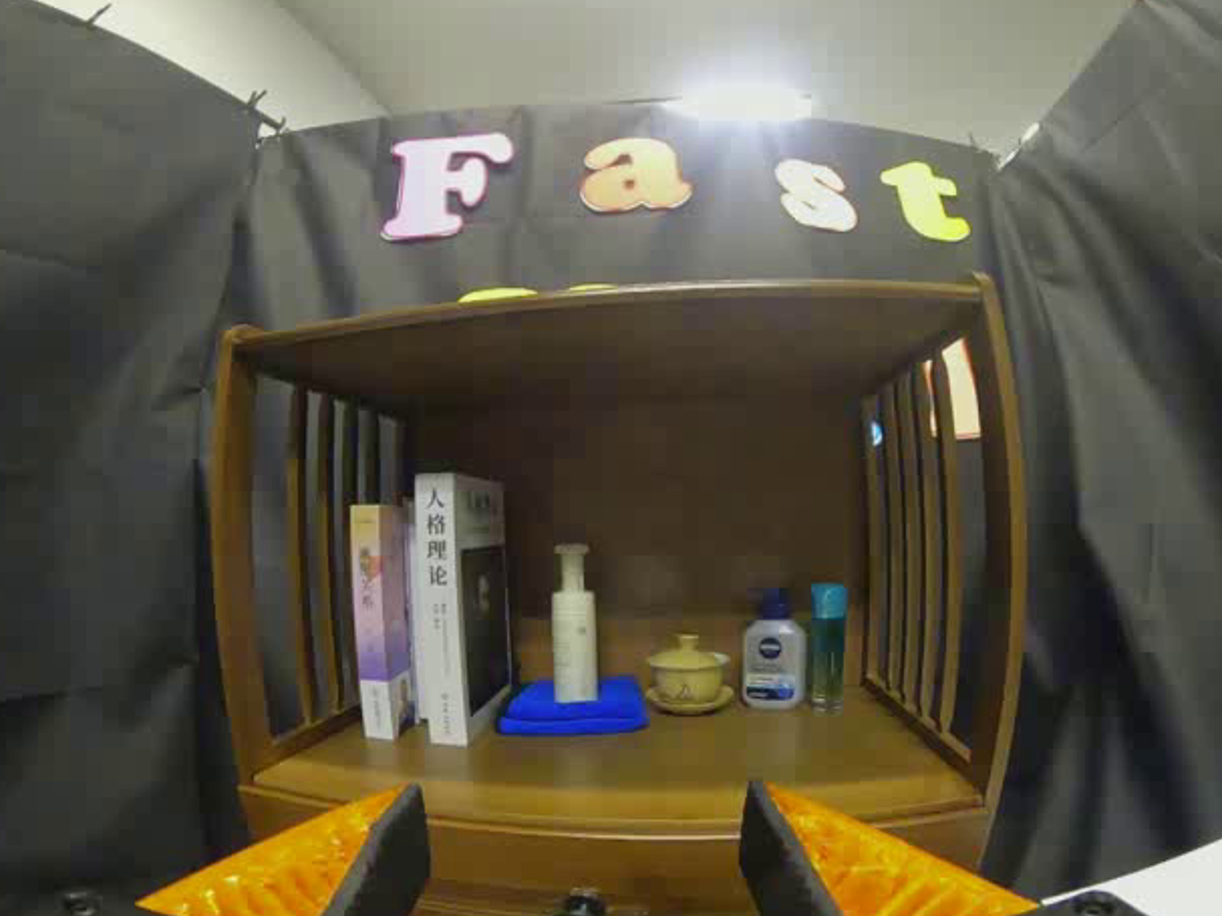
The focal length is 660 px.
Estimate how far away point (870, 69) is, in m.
1.539
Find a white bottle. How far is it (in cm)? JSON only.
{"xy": [572, 604], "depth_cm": 63.6}
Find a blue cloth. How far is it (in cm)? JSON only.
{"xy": [617, 711], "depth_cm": 58.3}
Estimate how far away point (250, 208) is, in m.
1.110
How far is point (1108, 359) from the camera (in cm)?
98.8
